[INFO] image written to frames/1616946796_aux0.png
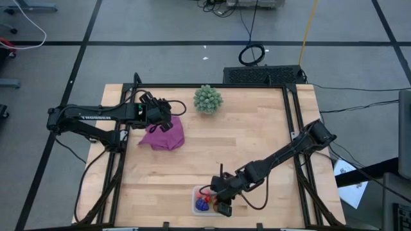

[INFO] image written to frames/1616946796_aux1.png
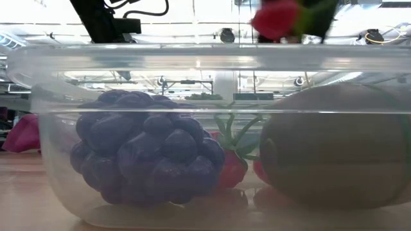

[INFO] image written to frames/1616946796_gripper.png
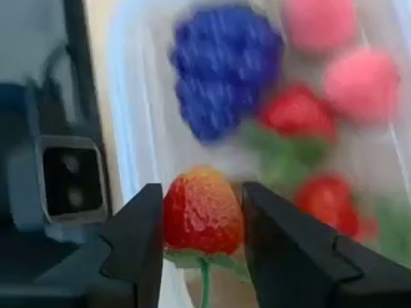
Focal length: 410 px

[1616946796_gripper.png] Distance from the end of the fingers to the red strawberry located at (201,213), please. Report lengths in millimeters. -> Around 7 mm.
